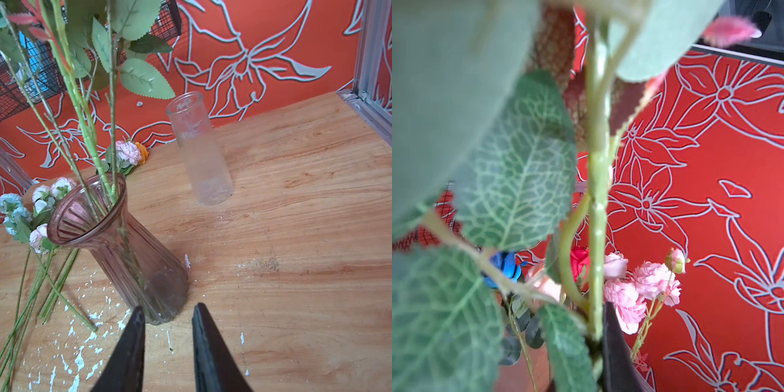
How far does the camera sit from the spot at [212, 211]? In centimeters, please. 45.9
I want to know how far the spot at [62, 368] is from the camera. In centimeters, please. 33.5
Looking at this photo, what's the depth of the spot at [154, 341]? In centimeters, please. 32.6
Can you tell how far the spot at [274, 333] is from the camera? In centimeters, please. 29.5
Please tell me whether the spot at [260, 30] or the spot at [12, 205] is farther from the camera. spot at [12, 205]
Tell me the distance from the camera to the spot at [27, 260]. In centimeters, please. 51.5
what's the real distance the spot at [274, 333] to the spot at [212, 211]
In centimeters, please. 22.1
